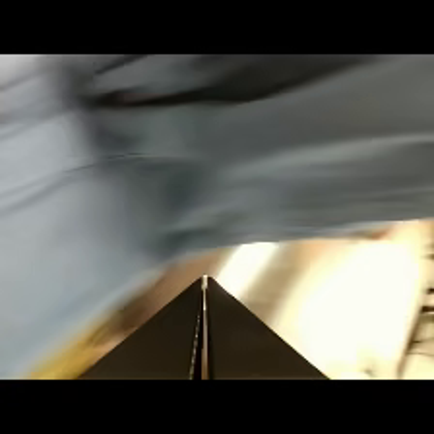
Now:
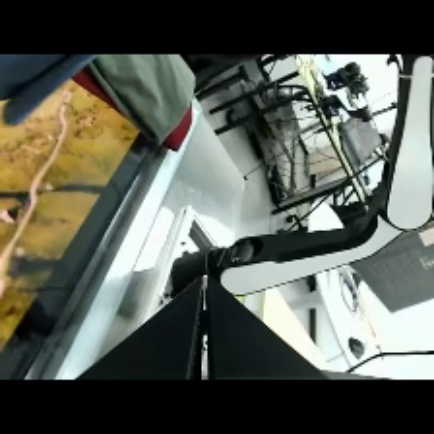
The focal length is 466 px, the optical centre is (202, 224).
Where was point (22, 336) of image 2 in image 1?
out of view
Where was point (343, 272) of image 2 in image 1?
out of view
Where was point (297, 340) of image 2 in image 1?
out of view
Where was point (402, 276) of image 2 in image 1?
out of view
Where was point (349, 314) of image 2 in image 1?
out of view
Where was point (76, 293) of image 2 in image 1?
out of view
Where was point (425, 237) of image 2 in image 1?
out of view
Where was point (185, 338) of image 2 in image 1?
on the gripper
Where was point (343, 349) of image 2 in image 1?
out of view
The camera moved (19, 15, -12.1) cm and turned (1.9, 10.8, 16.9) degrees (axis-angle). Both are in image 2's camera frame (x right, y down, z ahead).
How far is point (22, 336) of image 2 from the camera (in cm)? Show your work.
Same point in image 1: out of view, so can't triangulate
Depth ~ 52.5 cm
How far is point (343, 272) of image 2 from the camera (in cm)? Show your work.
Same point in image 1: out of view, so can't triangulate
Depth ~ 186.5 cm
